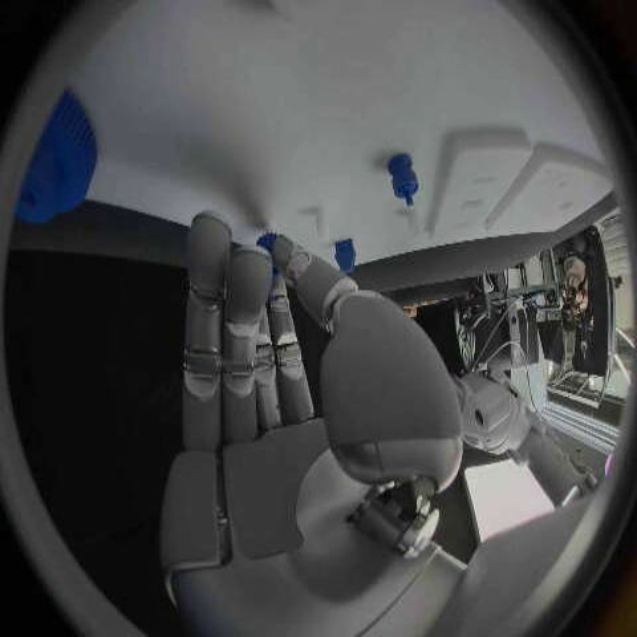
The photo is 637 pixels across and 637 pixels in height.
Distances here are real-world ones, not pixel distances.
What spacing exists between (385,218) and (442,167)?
0.063m

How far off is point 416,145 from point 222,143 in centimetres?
8.9

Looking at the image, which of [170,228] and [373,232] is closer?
[170,228]

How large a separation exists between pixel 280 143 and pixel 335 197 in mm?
50

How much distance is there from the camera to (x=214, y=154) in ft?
0.195

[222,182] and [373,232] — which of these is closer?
[222,182]

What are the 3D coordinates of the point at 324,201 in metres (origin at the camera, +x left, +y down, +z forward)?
(-0.007, -0.061, 0.108)

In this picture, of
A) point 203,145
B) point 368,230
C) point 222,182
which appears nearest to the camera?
point 203,145

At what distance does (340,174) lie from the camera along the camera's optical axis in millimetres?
86

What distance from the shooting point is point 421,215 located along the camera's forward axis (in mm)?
125

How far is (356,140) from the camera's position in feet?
0.209

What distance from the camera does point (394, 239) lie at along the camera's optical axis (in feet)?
0.564

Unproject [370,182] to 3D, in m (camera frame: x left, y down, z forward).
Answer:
(-0.034, -0.065, 0.092)

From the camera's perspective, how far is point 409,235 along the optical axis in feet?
0.530

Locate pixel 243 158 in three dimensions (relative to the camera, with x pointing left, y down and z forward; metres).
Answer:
(0.033, -0.059, 0.066)

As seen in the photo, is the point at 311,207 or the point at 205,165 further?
the point at 311,207

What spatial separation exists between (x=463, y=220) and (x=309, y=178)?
0.142 m

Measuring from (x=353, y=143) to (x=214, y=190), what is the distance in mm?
75

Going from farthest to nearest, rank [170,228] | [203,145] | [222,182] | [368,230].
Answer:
1. [368,230]
2. [170,228]
3. [222,182]
4. [203,145]

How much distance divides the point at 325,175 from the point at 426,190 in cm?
7.0

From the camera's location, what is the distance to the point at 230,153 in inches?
2.43

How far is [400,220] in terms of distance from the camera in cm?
13.5

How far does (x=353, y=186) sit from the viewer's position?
96 mm
